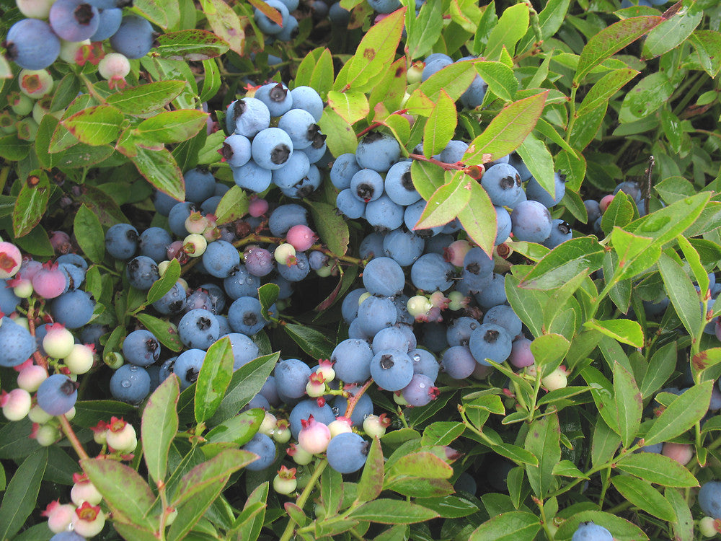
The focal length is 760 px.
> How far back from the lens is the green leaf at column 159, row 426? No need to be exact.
The camera is separated from the green leaf at column 159, row 426 by 16 cm.
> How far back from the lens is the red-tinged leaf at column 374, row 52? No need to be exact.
The camera is separated from the red-tinged leaf at column 374, row 52 by 19 cm.
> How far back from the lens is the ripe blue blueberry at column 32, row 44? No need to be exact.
The camera is separated from the ripe blue blueberry at column 32, row 44 by 16 cm.
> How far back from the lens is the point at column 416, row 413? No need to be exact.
The camera is separated from the point at column 416, row 413 by 19 cm.
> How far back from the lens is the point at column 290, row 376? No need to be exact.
The camera is separated from the point at column 290, row 376 by 18 cm.
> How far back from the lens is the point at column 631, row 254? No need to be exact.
The camera is separated from the point at column 631, row 254 by 17 cm.
